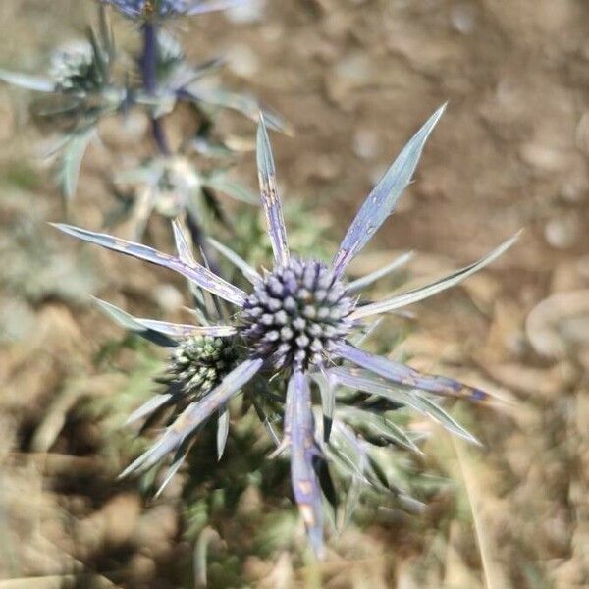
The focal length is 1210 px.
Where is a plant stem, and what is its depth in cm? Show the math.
Position in the image: (152, 80)
Endpoints: (145, 21), (163, 154)
Size in pixels = sqrt((163 - 145)^2 + (154 - 21)^2) = 134 px
Physical size ≈ 2.3 cm
Depth = focal length * physical size / size in pixels = 1210 * 2.3 / 134 = 20.8 cm
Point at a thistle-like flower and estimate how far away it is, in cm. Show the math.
Position in the image: (301, 331)
Endpoints: (172, 468), (443, 107)
Size in pixels = sqrt((443 - 172)^2 + (468 - 107)^2) = 451 px
Physical size ≈ 6.2 cm
Depth = focal length * physical size / size in pixels = 1210 * 6.2 / 451 = 16.6 cm
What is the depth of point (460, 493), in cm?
24.0
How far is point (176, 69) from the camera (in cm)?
21.0
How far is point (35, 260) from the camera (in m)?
0.272
